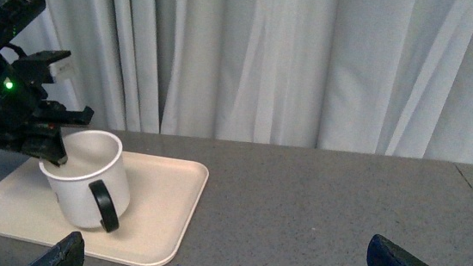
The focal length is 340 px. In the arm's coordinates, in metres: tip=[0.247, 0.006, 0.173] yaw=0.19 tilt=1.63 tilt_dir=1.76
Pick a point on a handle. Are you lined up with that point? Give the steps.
Handle: pixel (105, 206)
Going straight down, the gripper lands: below the picture
Error right in the picture ≈ -0.115 m
Error up in the picture ≈ 0.243 m
Picture right, in the arm's axes = (cos(yaw), sin(yaw)) = (cos(0.19), sin(0.19)) = (0.982, 0.189)
Picture up, in the arm's axes = (-sin(yaw), cos(yaw)) = (-0.189, 0.982)
Move = error right * picture right + error up * picture up = -0.115 * (0.982, 0.189) + 0.243 * (-0.189, 0.982) = (-0.159, 0.217) m
Target = tip + move = (0.247, 0.006) + (-0.159, 0.217) = (0.088, 0.223) m
Distance to move = sqrt((-0.159)^2 + 0.217^2) = 0.269 m
Lined up (within 0.02 m)? 0.269 >= 0.02, so no
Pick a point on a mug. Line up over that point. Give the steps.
Mug: pixel (87, 180)
Going straight down, the gripper lands: below the picture
Error right in the picture ≈ -0.135 m
Error up in the picture ≈ 0.256 m
Picture right, in the arm's axes = (cos(yaw), sin(yaw)) = (cos(0.19), sin(0.19)) = (0.982, 0.189)
Picture up, in the arm's axes = (-sin(yaw), cos(yaw)) = (-0.189, 0.982)
Move = error right * picture right + error up * picture up = -0.135 * (0.982, 0.189) + 0.256 * (-0.189, 0.982) = (-0.181, 0.226) m
Target = tip + move = (0.247, 0.006) + (-0.181, 0.226) = (0.066, 0.232) m
Distance to move = sqrt((-0.181)^2 + 0.226^2) = 0.290 m
Lined up to begin with (within 0.02 m)? 0.290 >= 0.02, so no
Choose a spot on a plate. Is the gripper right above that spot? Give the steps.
Plate: pixel (155, 214)
Going straight down, the gripper lands: below the picture
Error right in the picture ≈ -0.073 m
Error up in the picture ≈ 0.321 m
Picture right, in the arm's axes = (cos(yaw), sin(yaw)) = (cos(0.19), sin(0.19)) = (0.982, 0.189)
Picture up, in the arm's axes = (-sin(yaw), cos(yaw)) = (-0.189, 0.982)
Move = error right * picture right + error up * picture up = -0.073 * (0.982, 0.189) + 0.321 * (-0.189, 0.982) = (-0.132, 0.301) m
Target = tip + move = (0.247, 0.006) + (-0.132, 0.301) = (0.115, 0.307) m
Distance to move = sqrt((-0.132)^2 + 0.301^2) = 0.329 m
Lined up (within 0.02 m)? 0.329 >= 0.02, so no
